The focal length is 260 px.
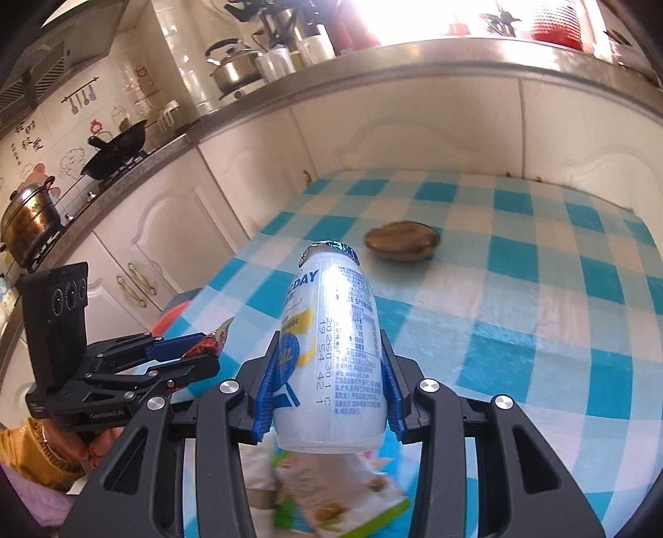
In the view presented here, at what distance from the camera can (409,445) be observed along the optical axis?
12.9 centimetres

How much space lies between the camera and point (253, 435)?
0.064 m

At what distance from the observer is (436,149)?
346 mm

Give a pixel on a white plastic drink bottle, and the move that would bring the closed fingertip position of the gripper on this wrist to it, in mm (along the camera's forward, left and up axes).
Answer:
[331, 351], offset (-46, 2, 11)

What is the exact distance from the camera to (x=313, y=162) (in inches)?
19.57

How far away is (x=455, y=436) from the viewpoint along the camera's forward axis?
53 millimetres

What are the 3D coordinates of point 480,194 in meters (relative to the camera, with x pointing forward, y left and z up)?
(0.292, -0.199, 0.108)

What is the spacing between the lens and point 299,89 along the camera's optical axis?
354mm

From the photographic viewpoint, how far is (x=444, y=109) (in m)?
0.289

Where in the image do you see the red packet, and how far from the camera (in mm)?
(212, 341), 165 mm

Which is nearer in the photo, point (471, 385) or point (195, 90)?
point (471, 385)

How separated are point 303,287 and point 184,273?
0.777 meters

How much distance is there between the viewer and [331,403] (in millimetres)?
71

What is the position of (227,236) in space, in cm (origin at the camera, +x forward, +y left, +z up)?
(83.5, 36.9, 13.4)

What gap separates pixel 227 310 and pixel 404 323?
0.634ft

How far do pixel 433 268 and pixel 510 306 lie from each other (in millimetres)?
83

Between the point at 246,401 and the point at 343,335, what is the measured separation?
41mm

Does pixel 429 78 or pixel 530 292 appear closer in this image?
pixel 530 292

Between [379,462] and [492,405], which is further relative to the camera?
[379,462]
